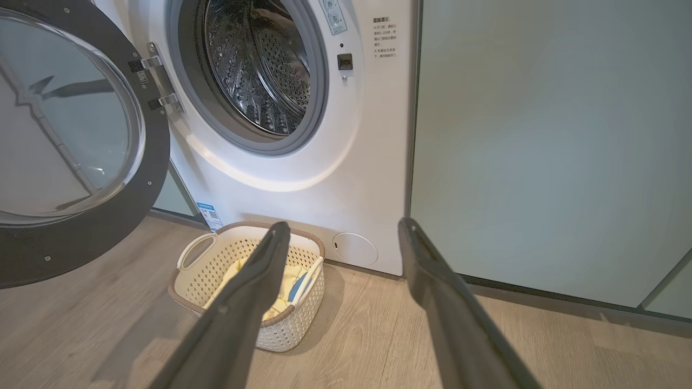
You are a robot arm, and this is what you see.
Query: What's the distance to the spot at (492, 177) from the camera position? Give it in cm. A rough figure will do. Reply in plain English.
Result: 40 cm, roughly.
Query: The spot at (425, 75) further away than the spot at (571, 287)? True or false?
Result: False
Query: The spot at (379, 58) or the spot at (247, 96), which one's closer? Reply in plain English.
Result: The spot at (379, 58) is closer to the camera.
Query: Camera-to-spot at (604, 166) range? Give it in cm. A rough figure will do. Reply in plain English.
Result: 33 cm.
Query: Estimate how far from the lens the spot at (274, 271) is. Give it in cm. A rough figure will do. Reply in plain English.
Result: About 8 cm.
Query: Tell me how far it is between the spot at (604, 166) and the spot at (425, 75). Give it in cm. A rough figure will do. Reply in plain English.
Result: Straight line: 26 cm.
